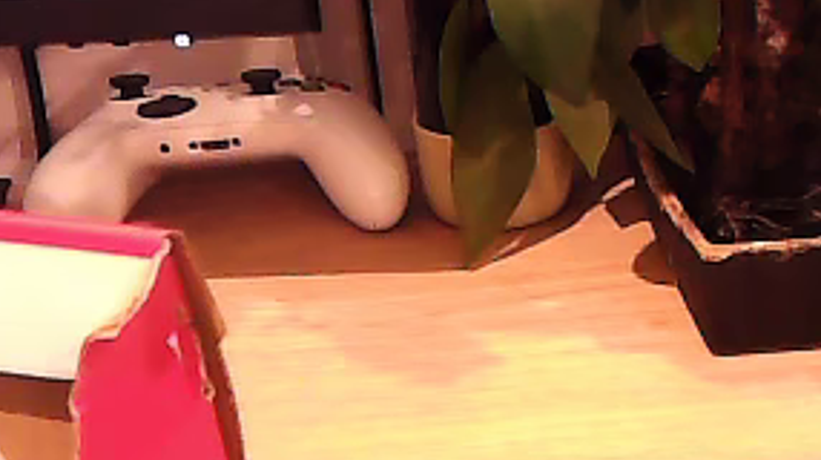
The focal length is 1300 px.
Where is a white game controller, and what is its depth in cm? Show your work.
Position in the image: (99, 171)
Edge pixels: (60, 140), (399, 152)
Span in the image = √((399 - 60)² + (152 - 140)²) = 339 px
Physical span ≈ 14.4 cm
Distance = focal length · physical span / span in the image = 1300 · 14.4 / 339 = 55.2 cm
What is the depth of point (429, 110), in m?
0.540
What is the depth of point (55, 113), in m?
0.609
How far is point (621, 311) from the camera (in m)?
0.487
